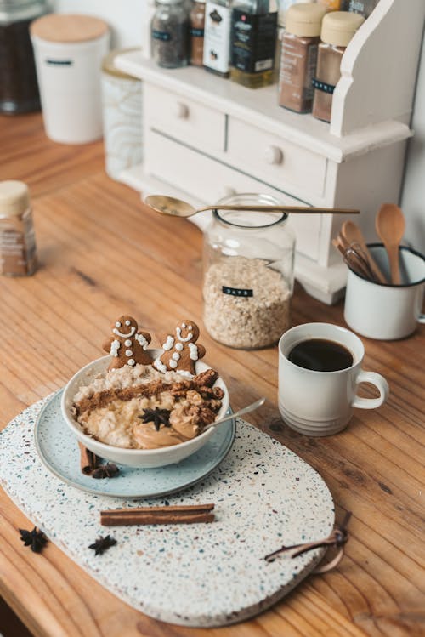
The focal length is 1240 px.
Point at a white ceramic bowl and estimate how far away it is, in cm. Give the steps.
Location: (133, 453)
Endpoints: (61, 404), (204, 443)
Span in pixels = sqrt((204 - 61)^2 + (443 - 404)^2) = 148 px
True span ≈ 12.3 cm
Distance = focal length * true span / span in pixels = 1240 * 12.3 / 148 = 103.1 cm
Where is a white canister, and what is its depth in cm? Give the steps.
Location: (121, 117)
Endpoints: (116, 49), (119, 177)
Span in pixels = sqrt((119 - 116)^2 + (177 - 49)^2) = 128 px
True span ≈ 15.8 cm
Distance = focal length * true span / span in pixels = 1240 * 15.8 / 128 = 153.1 cm
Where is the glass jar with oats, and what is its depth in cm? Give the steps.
Location: (248, 274)
Endpoints: (246, 349), (250, 194)
Span in pixels = sqrt((250 - 246)^2 + (349 - 194)^2) = 155 px
True span ≈ 15.6 cm
Distance = focal length * true span / span in pixels = 1240 * 15.6 / 155 = 124.8 cm
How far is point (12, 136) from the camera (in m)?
1.708
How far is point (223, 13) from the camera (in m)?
1.319
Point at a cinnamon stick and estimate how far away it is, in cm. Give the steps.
Location: (158, 515)
Endpoints: (100, 518), (212, 513)
Span in pixels = sqrt((212 - 100)^2 + (518 - 513)^2) = 112 px
True span ≈ 9.3 cm
Distance = focal length * true span / span in pixels = 1240 * 9.3 / 112 = 103.0 cm
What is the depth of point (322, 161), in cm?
125.4
